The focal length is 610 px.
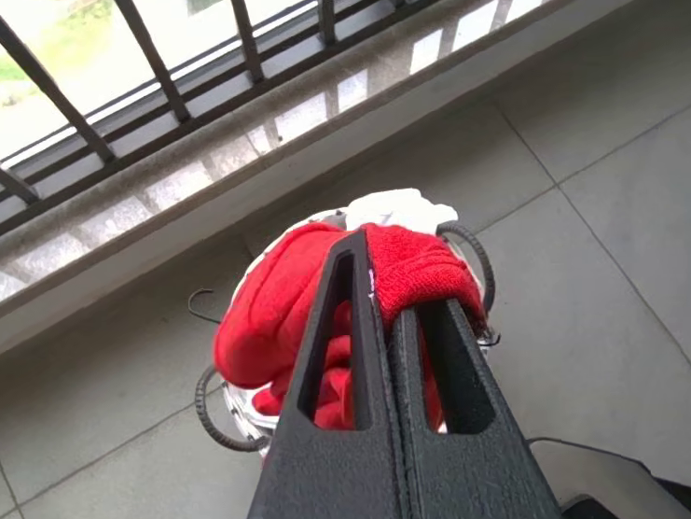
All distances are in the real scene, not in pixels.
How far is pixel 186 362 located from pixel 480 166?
0.709 m

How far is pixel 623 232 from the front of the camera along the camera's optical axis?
1234 mm

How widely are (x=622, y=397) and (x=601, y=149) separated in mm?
501

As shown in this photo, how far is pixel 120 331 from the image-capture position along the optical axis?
116.9 cm

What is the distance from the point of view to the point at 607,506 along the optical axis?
87.8 cm

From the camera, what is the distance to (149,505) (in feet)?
3.649

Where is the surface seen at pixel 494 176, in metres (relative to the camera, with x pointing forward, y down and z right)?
(1.261, -0.169, 0.304)

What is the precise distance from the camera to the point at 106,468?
3.678 ft

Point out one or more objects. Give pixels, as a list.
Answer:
- small round laundry basket (237, 414)
- red garment (275, 305)

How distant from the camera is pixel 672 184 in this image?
1257 millimetres

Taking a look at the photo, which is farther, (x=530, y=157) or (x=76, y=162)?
(x=530, y=157)

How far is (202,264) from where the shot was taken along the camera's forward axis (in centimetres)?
120.3

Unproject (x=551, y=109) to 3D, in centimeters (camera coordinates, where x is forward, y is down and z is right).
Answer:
(129.2, -31.2, 42.9)

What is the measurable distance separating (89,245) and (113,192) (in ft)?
0.302

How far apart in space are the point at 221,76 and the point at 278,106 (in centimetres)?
11.2

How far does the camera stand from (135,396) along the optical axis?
115.2 cm
